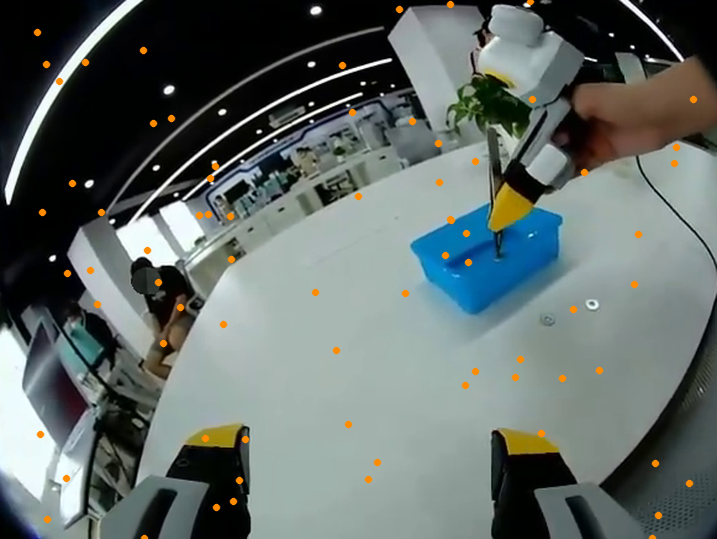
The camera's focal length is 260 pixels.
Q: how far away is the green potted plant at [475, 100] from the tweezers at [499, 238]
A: Estimated: 23.4 inches.
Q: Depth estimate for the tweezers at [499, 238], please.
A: It's roughly 8.6 inches from the lens.
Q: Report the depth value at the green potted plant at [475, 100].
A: Roughly 22.1 inches.
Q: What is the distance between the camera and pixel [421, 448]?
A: It's roughly 6.5 inches from the lens.
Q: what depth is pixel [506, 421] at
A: Pixel [506, 421] sits about 5.9 inches away.
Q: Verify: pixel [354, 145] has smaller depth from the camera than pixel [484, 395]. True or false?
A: false
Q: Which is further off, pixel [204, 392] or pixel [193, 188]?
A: Looks like pixel [193, 188].
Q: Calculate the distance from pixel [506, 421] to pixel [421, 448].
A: It's about 2.8 inches.
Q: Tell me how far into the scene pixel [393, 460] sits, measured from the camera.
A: Roughly 6.5 inches from the viewpoint.
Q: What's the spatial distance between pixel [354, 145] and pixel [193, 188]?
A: They're about 147.2 inches apart.
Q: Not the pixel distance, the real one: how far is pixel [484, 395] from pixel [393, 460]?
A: The distance is about 3.6 inches.
